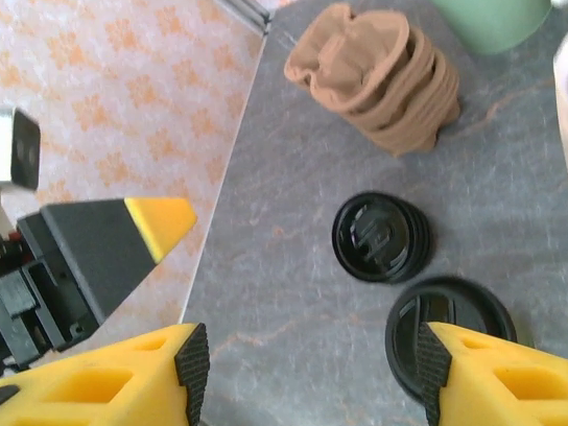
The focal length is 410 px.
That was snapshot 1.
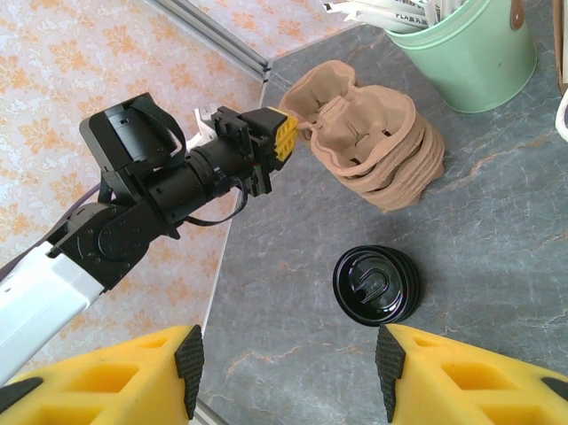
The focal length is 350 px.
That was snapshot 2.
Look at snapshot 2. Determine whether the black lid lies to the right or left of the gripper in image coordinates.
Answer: Right
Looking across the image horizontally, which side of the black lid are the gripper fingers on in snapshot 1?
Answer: Left
